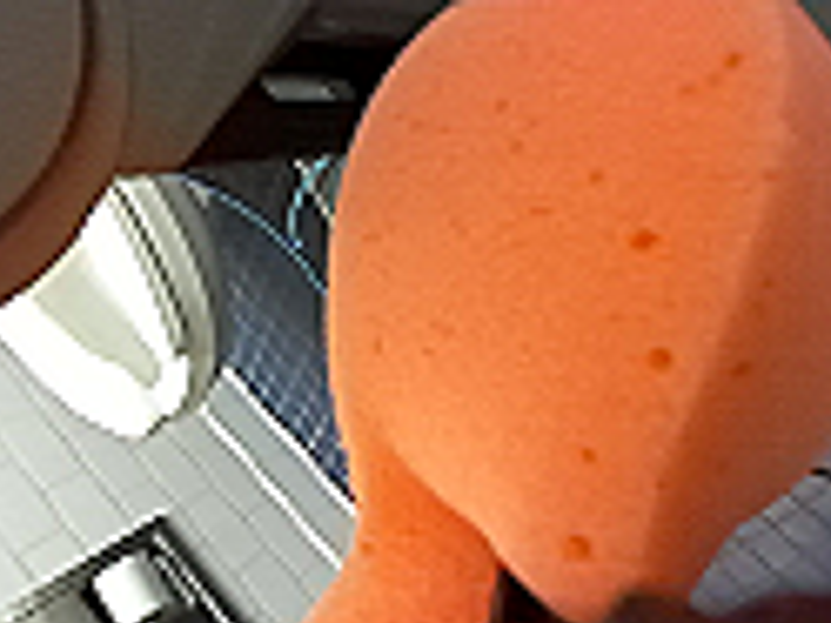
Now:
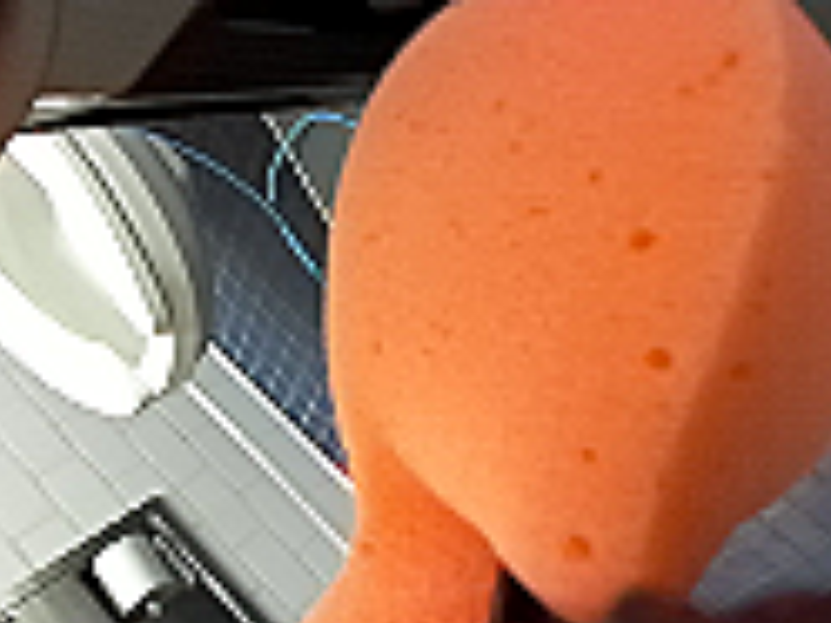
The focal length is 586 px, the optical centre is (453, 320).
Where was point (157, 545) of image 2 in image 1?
[158, 564]
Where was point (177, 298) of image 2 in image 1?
[196, 325]
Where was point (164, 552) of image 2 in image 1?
[165, 571]
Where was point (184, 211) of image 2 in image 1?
[207, 240]
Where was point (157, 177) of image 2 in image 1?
[183, 207]
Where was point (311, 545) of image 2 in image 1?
[313, 571]
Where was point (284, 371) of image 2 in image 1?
[294, 395]
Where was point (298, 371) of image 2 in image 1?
[307, 396]
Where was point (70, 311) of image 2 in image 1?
[89, 330]
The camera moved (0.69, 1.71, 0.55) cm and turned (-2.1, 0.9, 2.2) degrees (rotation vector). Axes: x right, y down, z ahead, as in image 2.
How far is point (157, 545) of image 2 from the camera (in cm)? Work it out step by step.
In image 1: (158, 564)
Lens distortion: small
With the camera's turn undone = (158, 564) rotated by (2.1, -0.9, -2.2) degrees = (160, 552)
Shift in y = 552 − 545 = 7 px, too small to triangulate
Depth by eye ≈ 107.8 cm
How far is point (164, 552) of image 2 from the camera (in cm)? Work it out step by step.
In image 1: (165, 571)
Lens distortion: small
With the camera's turn undone = (165, 571) rotated by (2.1, -0.9, -2.2) degrees = (167, 559)
Shift in y = 559 − 552 = 7 px, too small to triangulate
Depth by eye ≈ 107.8 cm
